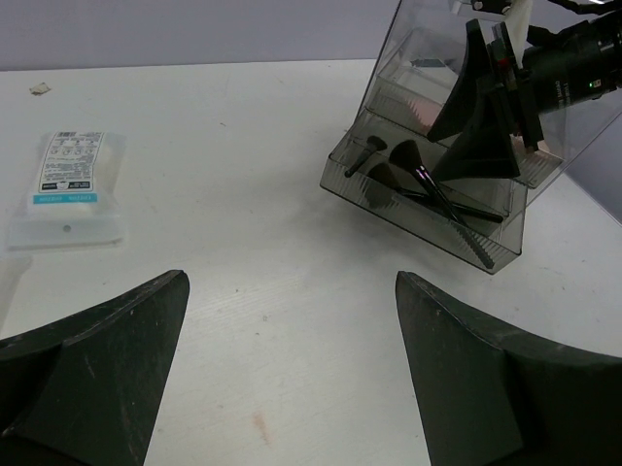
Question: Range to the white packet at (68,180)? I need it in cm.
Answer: About 42 cm from the camera.

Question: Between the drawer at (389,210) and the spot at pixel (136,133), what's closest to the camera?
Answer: I'd say the drawer at (389,210).

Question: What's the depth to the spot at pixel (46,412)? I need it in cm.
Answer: Its depth is about 7 cm.

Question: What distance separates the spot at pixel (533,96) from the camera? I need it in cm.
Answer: The camera is 29 cm from the spot at pixel (533,96).

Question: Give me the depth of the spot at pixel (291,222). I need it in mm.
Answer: About 504 mm.

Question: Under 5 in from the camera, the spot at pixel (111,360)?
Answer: yes

